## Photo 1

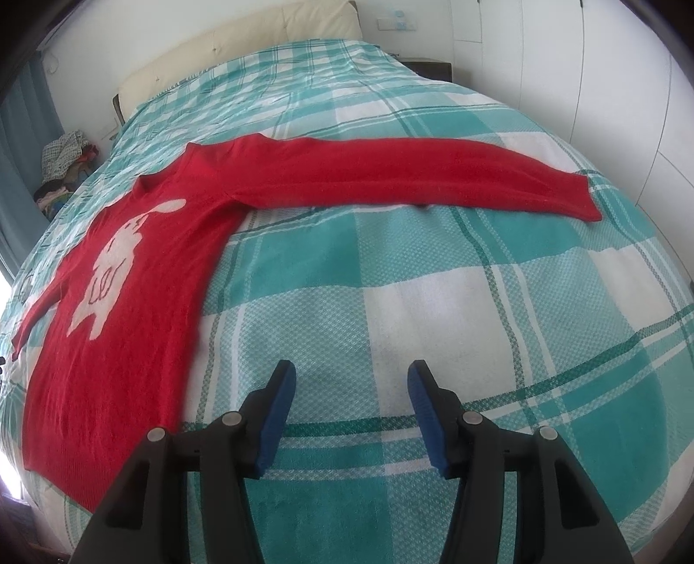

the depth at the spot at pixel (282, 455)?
10.0 cm.
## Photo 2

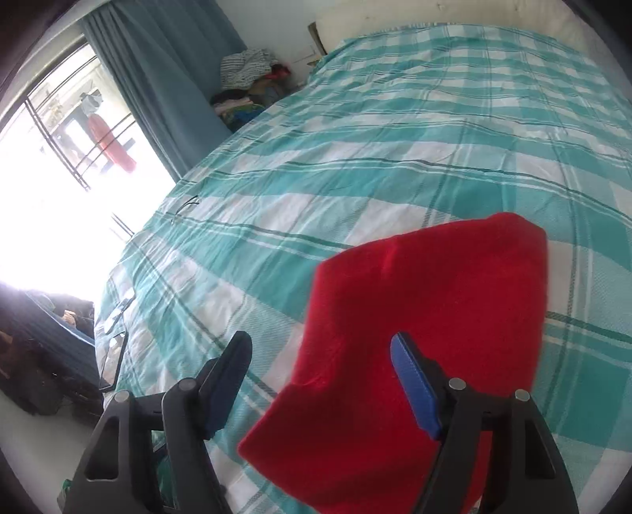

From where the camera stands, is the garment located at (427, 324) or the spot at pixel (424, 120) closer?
The garment located at (427, 324).
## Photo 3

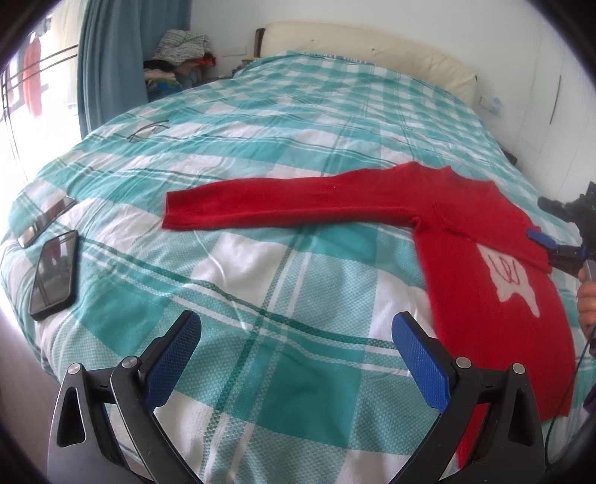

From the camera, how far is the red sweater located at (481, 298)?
19.9 cm.
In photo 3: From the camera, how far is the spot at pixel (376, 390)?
14.0 cm.
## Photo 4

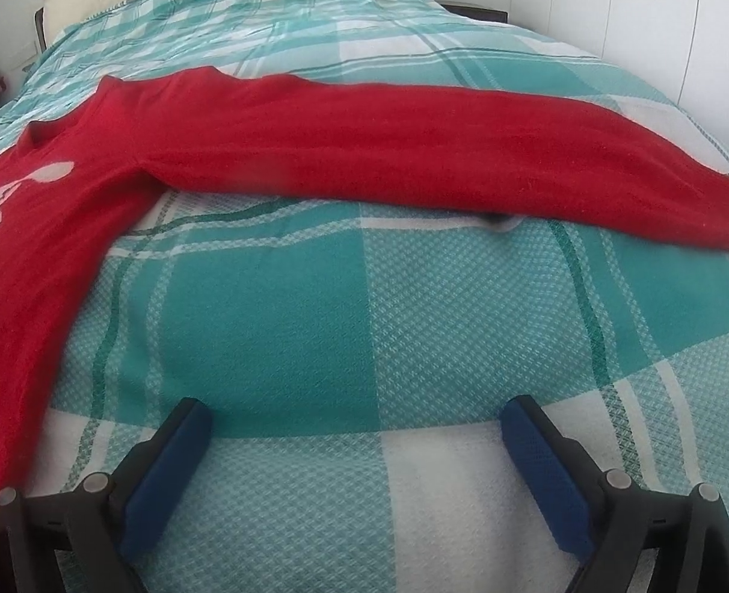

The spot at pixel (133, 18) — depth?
89.0 cm.
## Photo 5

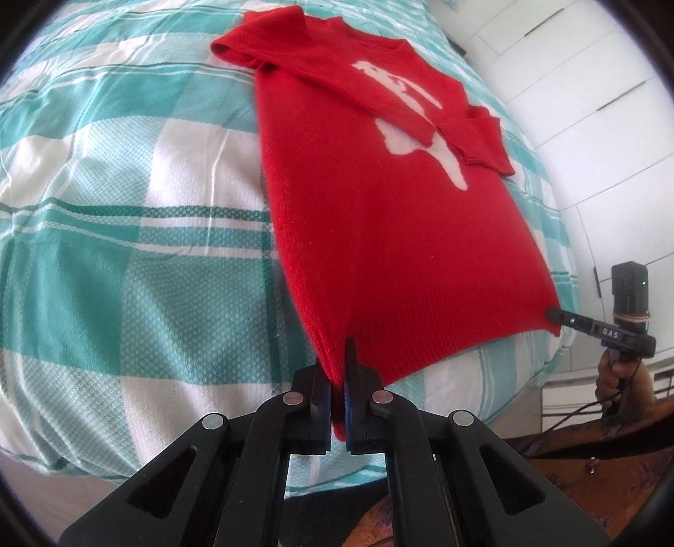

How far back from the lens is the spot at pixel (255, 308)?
12.9 cm.
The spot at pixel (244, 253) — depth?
13.6 cm.
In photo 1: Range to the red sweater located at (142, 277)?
19.7 cm.
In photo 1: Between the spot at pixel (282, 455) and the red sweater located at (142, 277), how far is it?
20.7 cm.
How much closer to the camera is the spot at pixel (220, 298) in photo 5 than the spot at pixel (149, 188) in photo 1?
23.1 cm.
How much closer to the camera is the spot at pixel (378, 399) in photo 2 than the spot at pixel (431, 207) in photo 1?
4.2 cm.
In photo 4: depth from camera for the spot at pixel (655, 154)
14.0 cm.
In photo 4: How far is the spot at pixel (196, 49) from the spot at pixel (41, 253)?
53.4 cm.
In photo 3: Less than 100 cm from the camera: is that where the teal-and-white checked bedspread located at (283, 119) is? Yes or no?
Yes.
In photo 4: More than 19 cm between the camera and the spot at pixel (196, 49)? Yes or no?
Yes.
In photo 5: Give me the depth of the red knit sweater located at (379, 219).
17.9 cm.
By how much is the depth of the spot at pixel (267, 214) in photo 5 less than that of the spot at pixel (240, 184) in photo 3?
15.2 cm.
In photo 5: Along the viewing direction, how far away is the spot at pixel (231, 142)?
15.2 cm.
